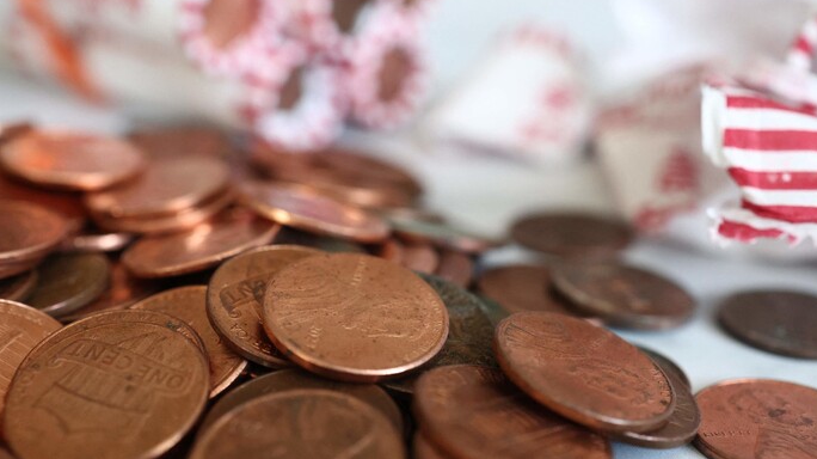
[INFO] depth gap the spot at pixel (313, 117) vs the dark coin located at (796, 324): 4.5 centimetres
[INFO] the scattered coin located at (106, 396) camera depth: 10.8 centimetres
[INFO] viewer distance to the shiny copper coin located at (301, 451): 10.3 centimetres
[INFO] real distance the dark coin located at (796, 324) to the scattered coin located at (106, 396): 7.8 centimetres
